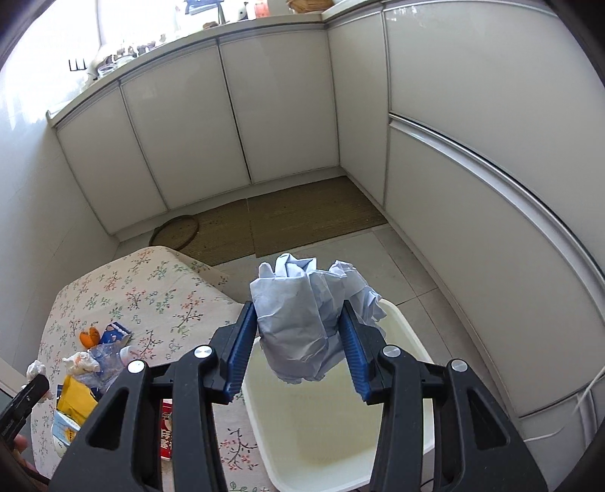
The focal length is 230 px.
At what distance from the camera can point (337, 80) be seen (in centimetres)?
68.8

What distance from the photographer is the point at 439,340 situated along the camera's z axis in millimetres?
475

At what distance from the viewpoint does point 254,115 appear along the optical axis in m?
0.762

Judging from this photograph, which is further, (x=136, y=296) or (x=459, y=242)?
(x=459, y=242)

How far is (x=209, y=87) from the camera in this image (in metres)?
0.639

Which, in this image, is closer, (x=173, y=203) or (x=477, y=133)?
(x=477, y=133)

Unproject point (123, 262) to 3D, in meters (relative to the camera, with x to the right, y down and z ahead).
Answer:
(-0.404, 0.028, 0.428)

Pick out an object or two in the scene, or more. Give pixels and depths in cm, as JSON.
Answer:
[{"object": "open white bin", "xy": [325, 428], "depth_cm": 22.6}, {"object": "crumpled pale blue paper wad", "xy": [303, 314], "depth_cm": 9.6}, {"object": "woven floor mat", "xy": [287, 219], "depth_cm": 88.8}]

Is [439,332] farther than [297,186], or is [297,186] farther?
[297,186]

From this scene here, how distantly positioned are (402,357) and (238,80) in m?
0.904

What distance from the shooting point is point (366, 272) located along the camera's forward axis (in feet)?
2.170

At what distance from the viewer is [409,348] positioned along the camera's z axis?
10.15 inches

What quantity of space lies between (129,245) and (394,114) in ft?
4.026

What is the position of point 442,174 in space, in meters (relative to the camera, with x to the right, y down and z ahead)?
(0.298, -0.157, 0.398)

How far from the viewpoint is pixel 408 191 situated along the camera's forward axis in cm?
54.5

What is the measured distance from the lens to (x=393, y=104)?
46.6 centimetres

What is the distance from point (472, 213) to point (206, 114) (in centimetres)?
87.1

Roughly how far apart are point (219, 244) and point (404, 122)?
0.727m
